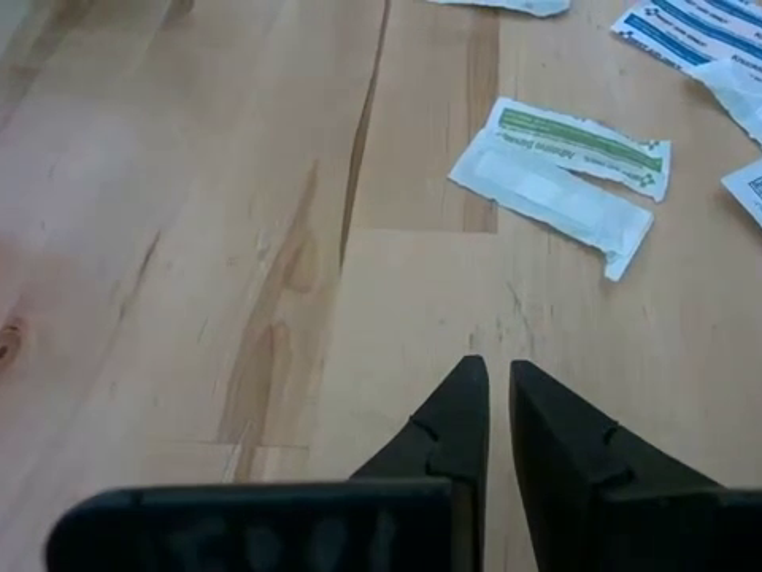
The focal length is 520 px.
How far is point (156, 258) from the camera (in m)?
0.145
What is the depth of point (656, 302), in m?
0.140
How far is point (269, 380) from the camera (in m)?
0.128
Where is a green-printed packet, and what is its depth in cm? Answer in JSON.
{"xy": [572, 142], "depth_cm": 16.7}
